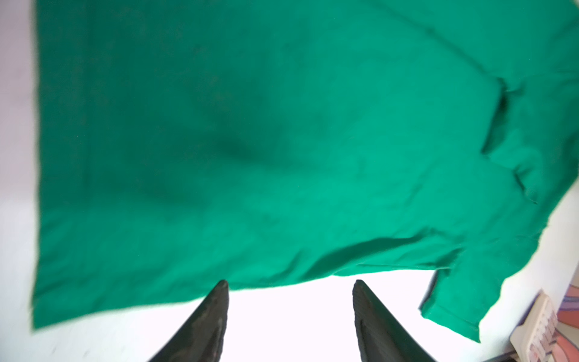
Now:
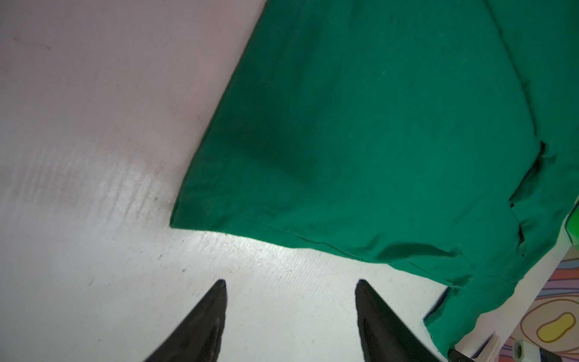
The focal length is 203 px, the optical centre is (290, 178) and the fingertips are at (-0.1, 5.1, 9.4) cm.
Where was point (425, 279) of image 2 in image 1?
[394, 272]
